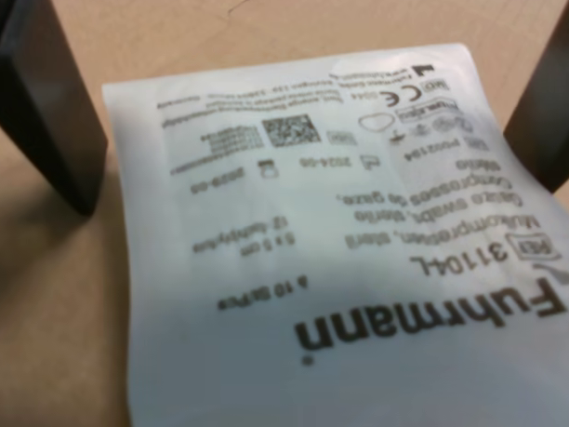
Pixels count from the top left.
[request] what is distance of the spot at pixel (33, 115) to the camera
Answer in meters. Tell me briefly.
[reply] Looks like 0.085 metres.
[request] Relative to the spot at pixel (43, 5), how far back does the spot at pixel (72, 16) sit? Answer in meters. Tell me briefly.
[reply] 0.070 metres.
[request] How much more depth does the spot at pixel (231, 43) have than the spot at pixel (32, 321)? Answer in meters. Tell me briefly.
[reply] Estimated 0.069 metres.
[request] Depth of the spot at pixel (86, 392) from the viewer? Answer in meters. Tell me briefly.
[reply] Approximately 0.090 metres.
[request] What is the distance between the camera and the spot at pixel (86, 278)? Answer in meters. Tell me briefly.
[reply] I'd estimate 0.104 metres.
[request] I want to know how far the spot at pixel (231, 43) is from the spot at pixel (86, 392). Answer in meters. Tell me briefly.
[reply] Just about 0.109 metres.
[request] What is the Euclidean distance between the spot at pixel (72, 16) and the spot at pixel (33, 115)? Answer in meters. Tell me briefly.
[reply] 0.084 metres or so.
